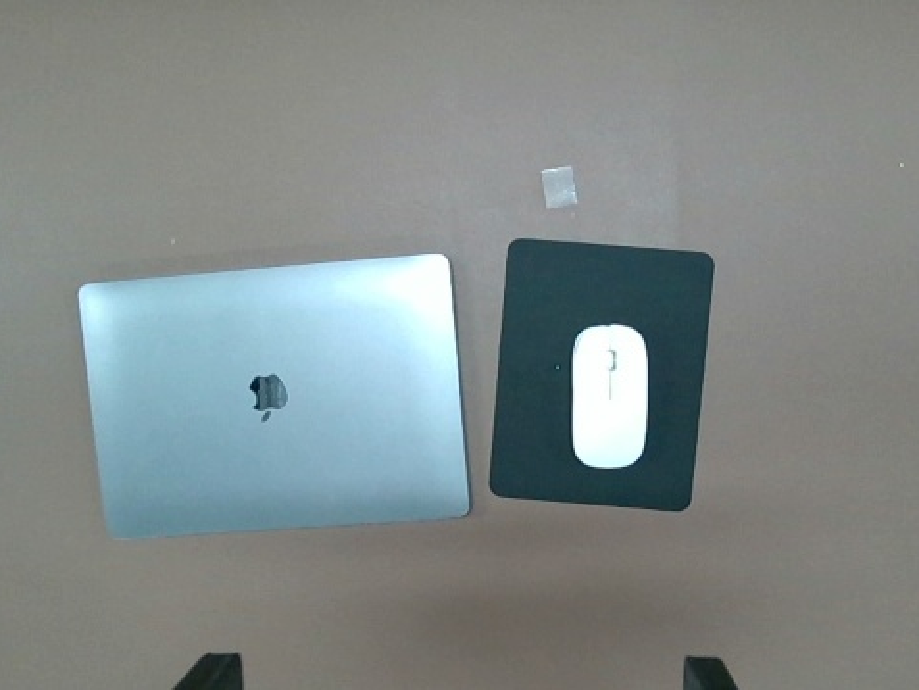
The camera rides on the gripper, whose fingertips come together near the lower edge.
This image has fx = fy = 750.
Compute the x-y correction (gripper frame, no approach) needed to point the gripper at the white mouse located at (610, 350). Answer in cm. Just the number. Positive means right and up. [+8.5, +5.8]
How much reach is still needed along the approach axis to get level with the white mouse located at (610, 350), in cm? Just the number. 41.6
